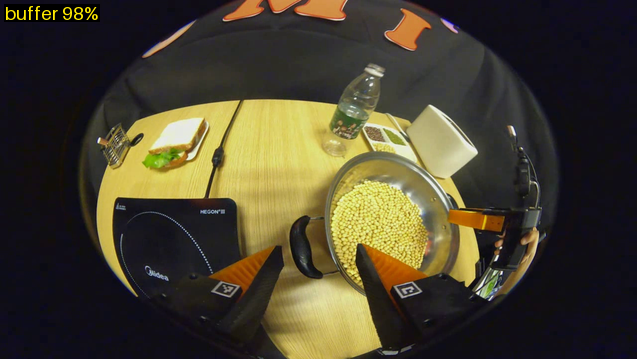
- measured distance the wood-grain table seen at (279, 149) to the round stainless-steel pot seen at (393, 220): 0.272m
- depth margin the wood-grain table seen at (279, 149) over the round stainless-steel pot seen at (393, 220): 0.043m
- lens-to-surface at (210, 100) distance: 0.372m
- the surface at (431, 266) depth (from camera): 0.198m
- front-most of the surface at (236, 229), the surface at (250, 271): the surface at (250, 271)
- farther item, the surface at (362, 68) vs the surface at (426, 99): the surface at (426, 99)
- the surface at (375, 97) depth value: 0.212m
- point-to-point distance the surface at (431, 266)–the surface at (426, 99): 0.683m
